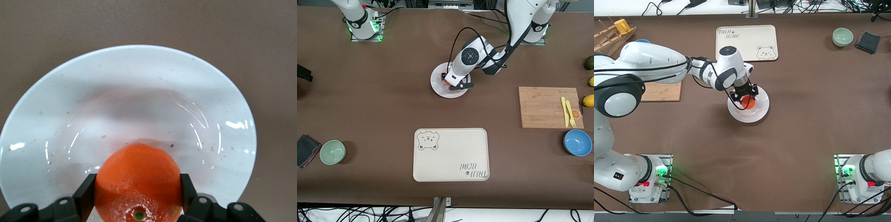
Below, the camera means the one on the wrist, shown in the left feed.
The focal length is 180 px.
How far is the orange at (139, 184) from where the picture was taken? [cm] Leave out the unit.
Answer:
12.6
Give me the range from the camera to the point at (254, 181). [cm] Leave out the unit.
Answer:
23.2
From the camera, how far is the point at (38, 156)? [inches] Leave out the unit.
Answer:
6.1
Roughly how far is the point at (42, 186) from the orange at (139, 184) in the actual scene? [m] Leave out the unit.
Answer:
0.099
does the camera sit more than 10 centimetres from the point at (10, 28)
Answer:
yep
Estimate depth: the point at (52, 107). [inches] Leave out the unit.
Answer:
5.6
